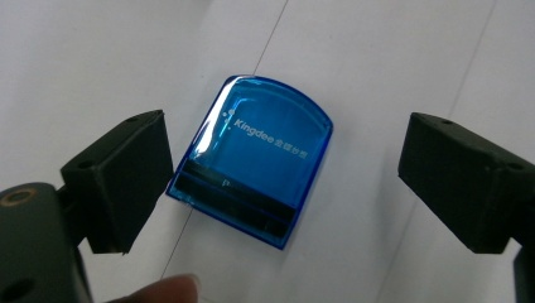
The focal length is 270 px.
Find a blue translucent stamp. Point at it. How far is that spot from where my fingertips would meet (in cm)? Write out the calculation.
Where the fingertips would meet: at (279, 139), depth ≈ 10.8 cm
Blue translucent stamp: at (247, 168), depth ≈ 10.7 cm
Forward = object depth − fingertip depth = 10.7 − 10.8 = -0.1 cm
Right of the fingertips ≈ -1.2 cm
Down from the fingertips ≈ 1.1 cm
Straight-line distance = √(forward² + right² + down²) = √((-0.1)² + (-1.2)² + 1.1²) = 1.6 cm
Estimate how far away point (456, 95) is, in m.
0.129
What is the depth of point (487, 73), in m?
0.130
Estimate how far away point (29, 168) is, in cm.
12.4
